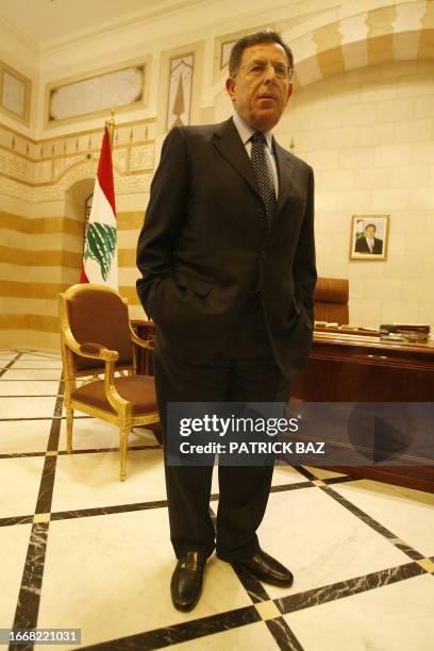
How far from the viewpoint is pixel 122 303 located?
2936mm

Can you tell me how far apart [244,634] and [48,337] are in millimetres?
7219

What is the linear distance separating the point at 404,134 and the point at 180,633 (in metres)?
6.05

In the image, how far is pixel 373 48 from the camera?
5285mm

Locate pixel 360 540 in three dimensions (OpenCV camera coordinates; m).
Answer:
(0.62, 0.94, 1.79)

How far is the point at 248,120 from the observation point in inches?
50.1

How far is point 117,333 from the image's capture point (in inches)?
111

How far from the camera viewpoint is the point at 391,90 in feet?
18.1

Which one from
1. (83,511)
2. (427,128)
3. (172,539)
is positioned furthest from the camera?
(427,128)

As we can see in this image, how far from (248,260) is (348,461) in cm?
182

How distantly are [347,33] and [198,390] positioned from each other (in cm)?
588

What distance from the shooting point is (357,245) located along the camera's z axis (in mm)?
5656

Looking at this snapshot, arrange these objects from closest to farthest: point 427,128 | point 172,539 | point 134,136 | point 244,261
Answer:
point 244,261, point 172,539, point 427,128, point 134,136

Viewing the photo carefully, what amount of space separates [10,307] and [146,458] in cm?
620

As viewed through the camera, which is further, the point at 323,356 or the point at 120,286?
the point at 120,286

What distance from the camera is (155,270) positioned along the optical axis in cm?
121

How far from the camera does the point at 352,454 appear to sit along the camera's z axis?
2.52 m

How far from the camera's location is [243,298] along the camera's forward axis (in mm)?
1182

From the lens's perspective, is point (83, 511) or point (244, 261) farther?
point (83, 511)

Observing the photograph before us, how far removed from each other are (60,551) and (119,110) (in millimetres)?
6959

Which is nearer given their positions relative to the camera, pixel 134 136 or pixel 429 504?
pixel 429 504

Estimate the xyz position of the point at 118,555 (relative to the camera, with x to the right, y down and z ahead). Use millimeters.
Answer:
(-377, 883, 1571)

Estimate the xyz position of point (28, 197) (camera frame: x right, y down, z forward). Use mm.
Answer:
(-3582, -2432, 7773)
